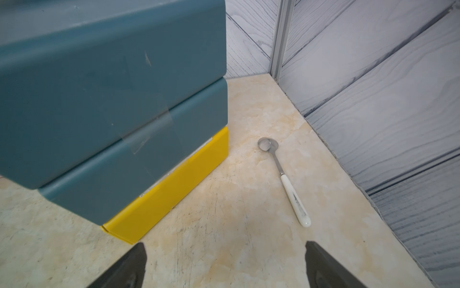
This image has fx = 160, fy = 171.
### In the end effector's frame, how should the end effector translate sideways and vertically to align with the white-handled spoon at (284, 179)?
right by 89 mm, down by 78 mm

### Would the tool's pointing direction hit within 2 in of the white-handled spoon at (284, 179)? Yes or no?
no

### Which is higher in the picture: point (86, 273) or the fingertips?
the fingertips

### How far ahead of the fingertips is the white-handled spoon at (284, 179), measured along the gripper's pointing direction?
164 mm

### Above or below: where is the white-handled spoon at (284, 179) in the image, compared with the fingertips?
above

